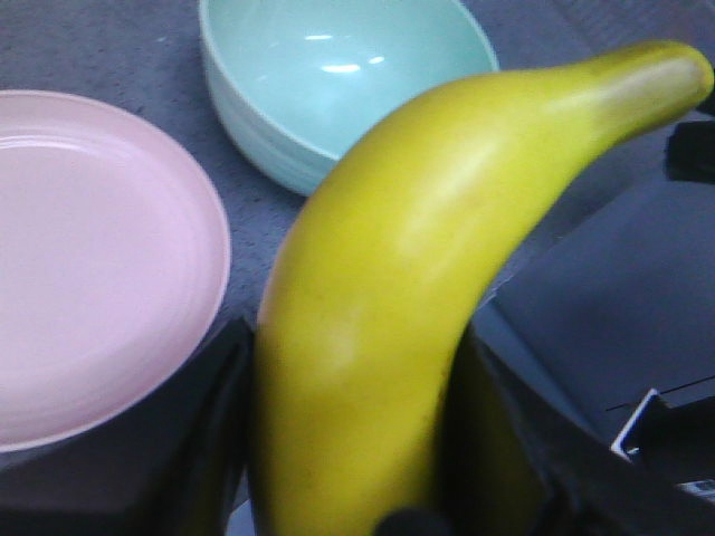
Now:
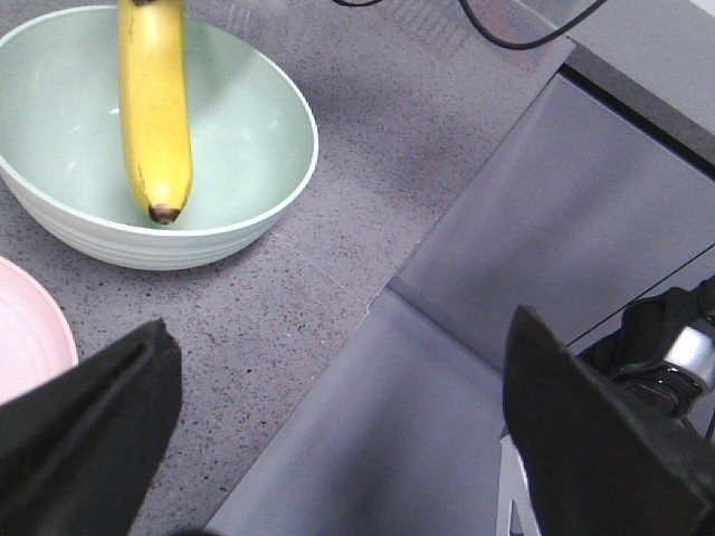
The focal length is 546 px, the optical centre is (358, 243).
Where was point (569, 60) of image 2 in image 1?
out of view
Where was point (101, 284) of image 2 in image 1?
[256, 199]
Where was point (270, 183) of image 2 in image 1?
hidden
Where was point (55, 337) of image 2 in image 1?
[214, 236]
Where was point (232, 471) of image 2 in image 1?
hidden
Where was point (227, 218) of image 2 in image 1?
hidden
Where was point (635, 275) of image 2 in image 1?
out of view
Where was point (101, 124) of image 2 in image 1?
[287, 51]
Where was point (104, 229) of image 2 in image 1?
[289, 143]
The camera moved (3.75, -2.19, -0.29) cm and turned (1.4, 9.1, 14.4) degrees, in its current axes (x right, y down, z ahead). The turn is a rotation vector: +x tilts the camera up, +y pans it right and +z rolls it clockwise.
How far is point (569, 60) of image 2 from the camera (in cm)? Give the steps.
In image 1: out of view, so can't triangulate
Depth ≈ 88.2 cm
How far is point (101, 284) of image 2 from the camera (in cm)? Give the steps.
In image 1: (256, 199)
Lens distortion: small
Corrected for the turn = (256, 199) rotated by (-1.4, -9.1, -14.4) degrees = (157, 250)
Parallax in x = 157 - 101 = 56 px
Pixels from centre = 157 - 358 = -201 px
Depth = (focal length * move right - pixels from centre * move ahead) / parallax = (546 * 3.75 - (-201) * (-0.29)) / 56 = (2047.5 - 58.29) / 56 = 1989.21 / 56 = 35.5 cm
